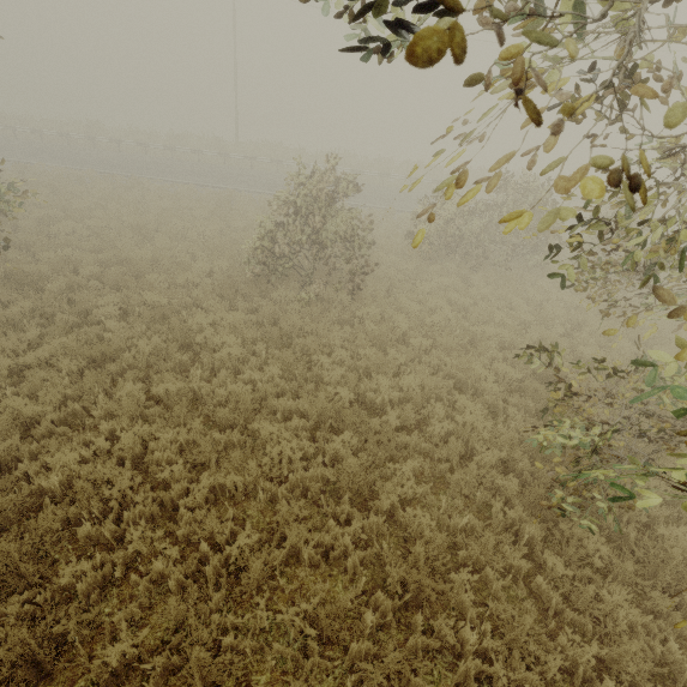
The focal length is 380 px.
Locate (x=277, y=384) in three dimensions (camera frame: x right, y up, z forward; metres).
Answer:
(-1.33, -0.84, 7.88)

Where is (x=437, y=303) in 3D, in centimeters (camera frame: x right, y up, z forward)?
(278, 116, 1123)

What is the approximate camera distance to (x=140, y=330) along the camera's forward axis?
29.7 feet

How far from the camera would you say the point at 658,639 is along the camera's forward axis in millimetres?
4478

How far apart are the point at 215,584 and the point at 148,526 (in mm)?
1216

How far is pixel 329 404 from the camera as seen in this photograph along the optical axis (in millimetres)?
7066

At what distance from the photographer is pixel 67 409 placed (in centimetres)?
676

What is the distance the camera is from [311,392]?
802cm

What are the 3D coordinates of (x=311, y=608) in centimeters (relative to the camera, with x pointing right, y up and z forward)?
(-36, -299, 430)

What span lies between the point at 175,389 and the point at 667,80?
745 centimetres

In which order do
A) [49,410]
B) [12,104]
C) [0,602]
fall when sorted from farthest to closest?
1. [12,104]
2. [49,410]
3. [0,602]

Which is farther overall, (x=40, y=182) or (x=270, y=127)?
(x=270, y=127)

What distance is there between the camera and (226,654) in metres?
3.97

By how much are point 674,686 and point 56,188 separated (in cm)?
2482

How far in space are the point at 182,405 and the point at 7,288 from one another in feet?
23.1

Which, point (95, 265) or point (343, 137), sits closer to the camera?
point (95, 265)

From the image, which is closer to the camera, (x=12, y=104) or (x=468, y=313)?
(x=468, y=313)

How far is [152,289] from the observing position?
10.0 m

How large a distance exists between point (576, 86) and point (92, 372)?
26.1 feet

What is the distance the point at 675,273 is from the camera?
5.10m

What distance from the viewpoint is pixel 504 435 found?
6642 mm

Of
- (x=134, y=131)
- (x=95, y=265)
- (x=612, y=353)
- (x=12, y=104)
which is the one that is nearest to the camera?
(x=612, y=353)

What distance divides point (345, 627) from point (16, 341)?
8.03 m
